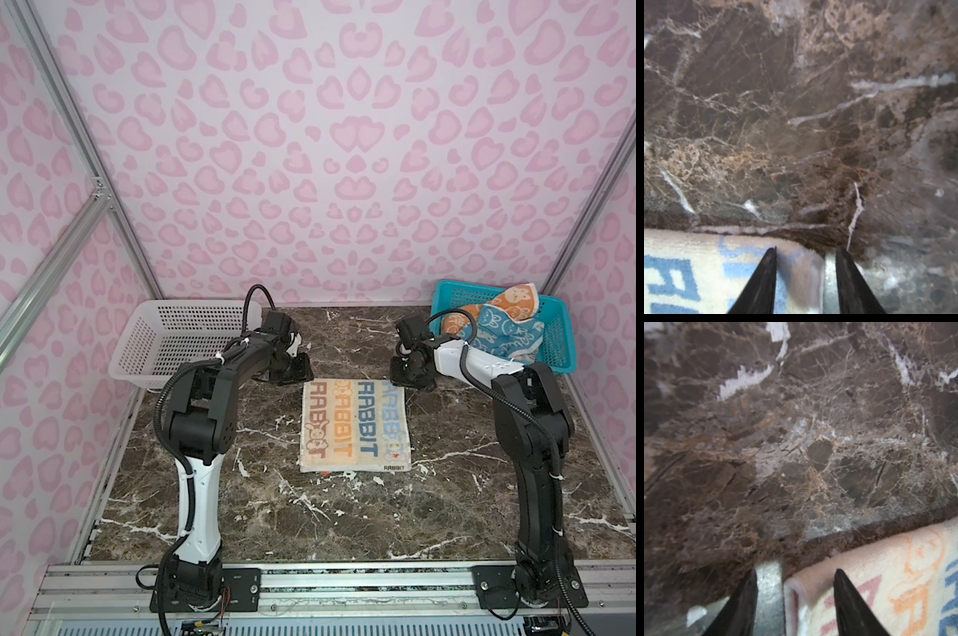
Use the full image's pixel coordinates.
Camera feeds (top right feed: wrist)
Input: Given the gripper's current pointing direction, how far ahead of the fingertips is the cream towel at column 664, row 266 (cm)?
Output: Looks like 0.8 centimetres.
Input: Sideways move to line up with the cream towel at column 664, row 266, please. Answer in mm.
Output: It's 86 millimetres to the left.
